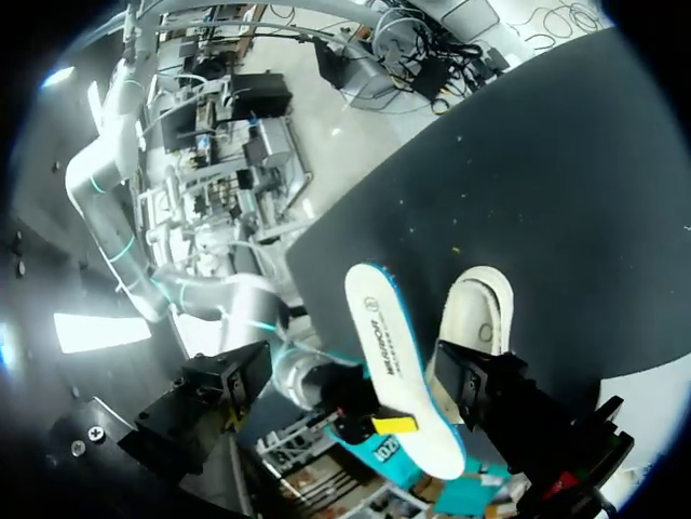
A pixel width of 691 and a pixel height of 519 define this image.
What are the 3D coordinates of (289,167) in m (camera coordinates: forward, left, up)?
(1.850, 0.554, 0.881)

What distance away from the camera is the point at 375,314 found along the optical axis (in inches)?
6.57

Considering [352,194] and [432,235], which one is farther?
[352,194]

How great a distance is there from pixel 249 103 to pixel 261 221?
66.28 inches

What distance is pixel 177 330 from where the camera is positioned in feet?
11.344

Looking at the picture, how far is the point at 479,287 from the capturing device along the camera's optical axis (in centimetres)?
21.2

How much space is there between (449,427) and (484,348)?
0.165 metres

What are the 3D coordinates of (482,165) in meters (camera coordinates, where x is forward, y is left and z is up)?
(0.202, -0.141, 0.108)

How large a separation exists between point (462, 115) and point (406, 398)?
289mm

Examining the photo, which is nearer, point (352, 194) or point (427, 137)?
point (427, 137)

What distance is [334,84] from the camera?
0.730 metres

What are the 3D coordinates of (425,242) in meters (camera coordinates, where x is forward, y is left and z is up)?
(0.304, -0.102, 0.032)

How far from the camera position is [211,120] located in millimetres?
1479

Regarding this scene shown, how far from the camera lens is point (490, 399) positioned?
0.053m

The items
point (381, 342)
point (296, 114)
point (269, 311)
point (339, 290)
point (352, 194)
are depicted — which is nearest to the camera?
point (381, 342)

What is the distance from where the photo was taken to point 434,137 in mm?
232

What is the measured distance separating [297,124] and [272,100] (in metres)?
0.360

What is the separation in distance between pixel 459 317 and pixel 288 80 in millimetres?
2331

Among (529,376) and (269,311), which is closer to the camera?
(529,376)

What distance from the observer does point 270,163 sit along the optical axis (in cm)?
176.7

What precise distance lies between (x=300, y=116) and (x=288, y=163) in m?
0.451

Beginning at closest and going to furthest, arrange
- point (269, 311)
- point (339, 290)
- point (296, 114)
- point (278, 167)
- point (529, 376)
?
1. point (529, 376)
2. point (269, 311)
3. point (339, 290)
4. point (296, 114)
5. point (278, 167)

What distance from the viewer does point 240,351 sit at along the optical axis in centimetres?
8.4
